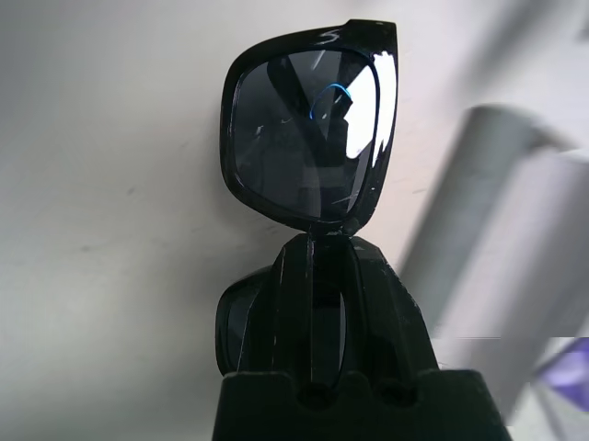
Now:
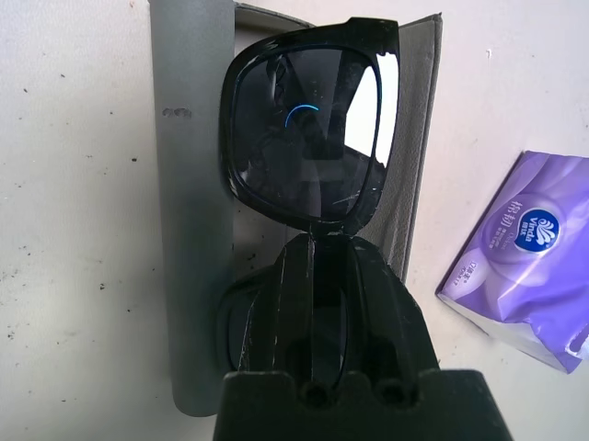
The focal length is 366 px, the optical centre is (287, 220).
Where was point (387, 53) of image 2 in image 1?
moved
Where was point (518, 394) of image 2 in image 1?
out of view
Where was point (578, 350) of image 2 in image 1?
out of view
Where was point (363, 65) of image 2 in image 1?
moved
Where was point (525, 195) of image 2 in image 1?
out of view
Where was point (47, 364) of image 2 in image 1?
hidden
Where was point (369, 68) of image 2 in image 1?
moved
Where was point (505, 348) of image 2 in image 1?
out of view
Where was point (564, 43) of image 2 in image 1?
out of view
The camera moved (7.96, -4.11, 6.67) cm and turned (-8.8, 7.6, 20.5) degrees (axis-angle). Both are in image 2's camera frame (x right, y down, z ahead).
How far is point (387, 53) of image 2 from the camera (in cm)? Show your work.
Match in image 1: it moved, so can't triangulate
Depth by eye ≈ 10.0 cm
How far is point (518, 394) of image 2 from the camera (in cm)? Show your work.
Match in image 1: out of view, so can't triangulate
Depth by eye ≈ 39.1 cm
